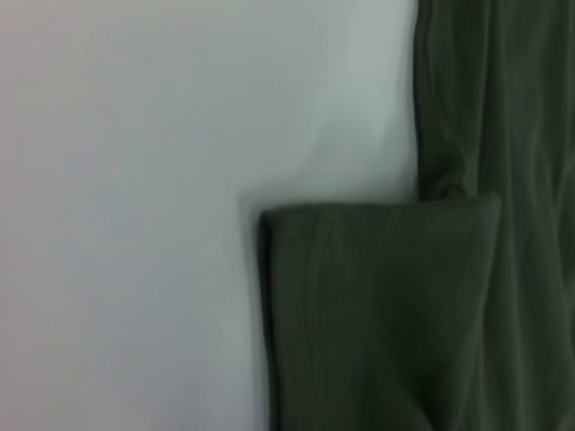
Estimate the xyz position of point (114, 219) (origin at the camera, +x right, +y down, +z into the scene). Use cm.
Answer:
(-3.3, 0.1, 14.7)

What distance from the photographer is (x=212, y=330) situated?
165 mm

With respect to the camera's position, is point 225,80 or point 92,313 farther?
point 225,80

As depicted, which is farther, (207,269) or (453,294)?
(453,294)

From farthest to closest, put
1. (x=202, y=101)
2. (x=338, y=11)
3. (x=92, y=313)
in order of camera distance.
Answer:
(x=338, y=11) → (x=202, y=101) → (x=92, y=313)

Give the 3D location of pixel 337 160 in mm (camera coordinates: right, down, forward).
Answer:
(14, -15, 209)

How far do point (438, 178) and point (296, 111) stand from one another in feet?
0.239

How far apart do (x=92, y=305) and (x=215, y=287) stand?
3.3 centimetres

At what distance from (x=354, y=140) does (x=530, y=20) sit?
0.494ft

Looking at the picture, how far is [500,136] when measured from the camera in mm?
279

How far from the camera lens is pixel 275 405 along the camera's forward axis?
0.182m

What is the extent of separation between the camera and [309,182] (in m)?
0.198

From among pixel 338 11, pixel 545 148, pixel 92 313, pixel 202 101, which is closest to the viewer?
pixel 92 313

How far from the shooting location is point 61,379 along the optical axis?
13.5 cm

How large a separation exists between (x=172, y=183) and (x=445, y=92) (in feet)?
0.426

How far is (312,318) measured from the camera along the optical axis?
0.192 meters

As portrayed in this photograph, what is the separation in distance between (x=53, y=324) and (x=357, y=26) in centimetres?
13.1

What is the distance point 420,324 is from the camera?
0.220 metres

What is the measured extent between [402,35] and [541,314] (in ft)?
0.406

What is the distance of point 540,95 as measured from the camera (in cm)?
32.6

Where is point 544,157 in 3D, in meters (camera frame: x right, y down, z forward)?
(0.109, -0.025, 0.324)

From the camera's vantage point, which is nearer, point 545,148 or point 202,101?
point 202,101

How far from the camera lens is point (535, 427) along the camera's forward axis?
283mm
